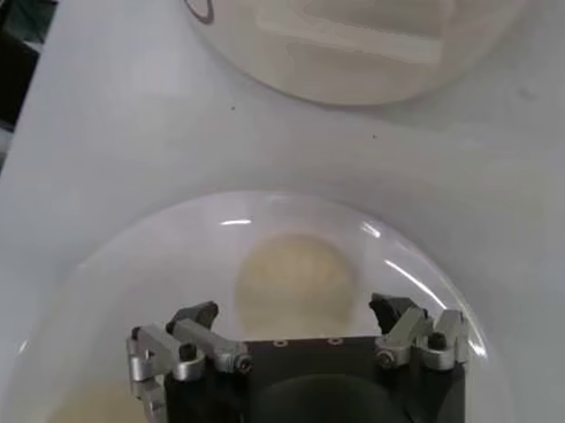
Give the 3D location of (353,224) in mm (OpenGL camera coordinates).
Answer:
(50, -9, -266)

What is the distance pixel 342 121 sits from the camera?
11.84 inches

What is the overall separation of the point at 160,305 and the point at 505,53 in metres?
0.345

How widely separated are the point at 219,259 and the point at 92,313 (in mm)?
88

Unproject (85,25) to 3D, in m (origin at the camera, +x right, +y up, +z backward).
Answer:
(-0.155, 0.146, -0.295)

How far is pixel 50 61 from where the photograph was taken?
285mm

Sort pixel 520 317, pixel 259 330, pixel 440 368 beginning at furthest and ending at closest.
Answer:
pixel 520 317 > pixel 259 330 > pixel 440 368

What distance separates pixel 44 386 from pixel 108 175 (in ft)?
0.473

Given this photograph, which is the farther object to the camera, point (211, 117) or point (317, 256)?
point (211, 117)

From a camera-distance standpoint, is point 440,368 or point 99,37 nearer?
point 440,368

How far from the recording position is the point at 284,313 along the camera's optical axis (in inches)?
10.10

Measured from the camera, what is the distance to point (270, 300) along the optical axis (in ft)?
0.843

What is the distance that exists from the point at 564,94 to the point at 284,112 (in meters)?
0.239

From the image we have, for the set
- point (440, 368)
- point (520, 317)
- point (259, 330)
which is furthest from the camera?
point (520, 317)

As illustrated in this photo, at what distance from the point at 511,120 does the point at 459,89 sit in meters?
0.049

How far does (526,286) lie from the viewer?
0.939 feet

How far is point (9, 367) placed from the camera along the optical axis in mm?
239

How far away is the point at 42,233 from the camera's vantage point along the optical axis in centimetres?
25.8

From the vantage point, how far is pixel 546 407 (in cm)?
26.9

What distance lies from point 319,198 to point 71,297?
18.1cm

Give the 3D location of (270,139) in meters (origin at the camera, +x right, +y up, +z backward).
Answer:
(-0.009, 0.055, -0.292)

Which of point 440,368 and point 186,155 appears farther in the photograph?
point 186,155

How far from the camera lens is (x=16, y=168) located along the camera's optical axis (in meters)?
0.265
